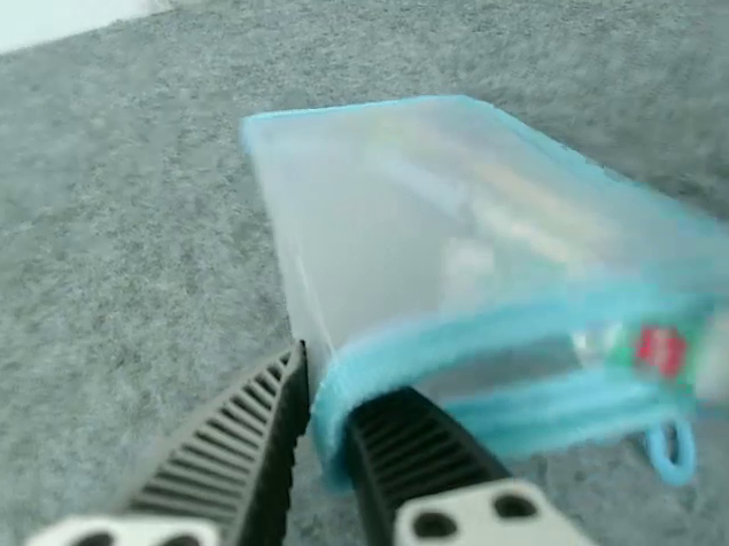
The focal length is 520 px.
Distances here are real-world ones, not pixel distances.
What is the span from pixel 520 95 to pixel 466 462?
230mm

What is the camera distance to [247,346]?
20.2cm

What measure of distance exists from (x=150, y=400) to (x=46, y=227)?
10.8 centimetres

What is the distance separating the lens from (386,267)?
0.180 m

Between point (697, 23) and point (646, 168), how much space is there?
0.110 metres

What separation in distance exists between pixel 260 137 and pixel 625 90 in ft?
0.586

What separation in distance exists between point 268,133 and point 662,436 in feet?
0.655

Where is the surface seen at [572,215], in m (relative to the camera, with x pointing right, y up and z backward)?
(0.077, 0.021, -0.193)

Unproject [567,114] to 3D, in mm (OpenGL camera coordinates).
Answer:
(99, 77, -254)

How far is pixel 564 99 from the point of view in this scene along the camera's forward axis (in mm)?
261

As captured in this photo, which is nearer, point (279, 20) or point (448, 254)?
point (448, 254)

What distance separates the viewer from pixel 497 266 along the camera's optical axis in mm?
177

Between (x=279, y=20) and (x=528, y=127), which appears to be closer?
(x=528, y=127)

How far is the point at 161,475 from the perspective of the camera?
8.2 cm

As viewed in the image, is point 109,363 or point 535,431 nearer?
point 535,431

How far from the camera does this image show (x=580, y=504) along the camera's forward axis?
0.543ft

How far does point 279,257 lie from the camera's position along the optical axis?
222mm

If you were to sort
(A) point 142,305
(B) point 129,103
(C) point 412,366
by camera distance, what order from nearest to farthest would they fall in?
(C) point 412,366, (A) point 142,305, (B) point 129,103

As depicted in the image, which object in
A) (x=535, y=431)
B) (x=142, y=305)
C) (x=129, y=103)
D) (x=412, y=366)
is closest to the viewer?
(x=412, y=366)

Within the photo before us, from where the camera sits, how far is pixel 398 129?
232 mm

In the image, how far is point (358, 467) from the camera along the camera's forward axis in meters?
0.094

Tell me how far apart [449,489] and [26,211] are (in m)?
0.250

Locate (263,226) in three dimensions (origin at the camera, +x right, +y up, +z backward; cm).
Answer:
(-4.6, 2.1, -23.3)
